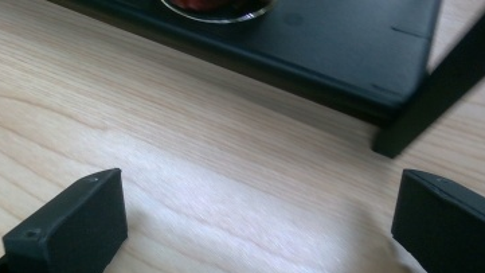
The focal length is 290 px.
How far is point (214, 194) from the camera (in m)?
0.105
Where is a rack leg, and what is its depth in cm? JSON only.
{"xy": [448, 74], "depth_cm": 8.0}
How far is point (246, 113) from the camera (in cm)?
12.3
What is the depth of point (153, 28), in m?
0.129
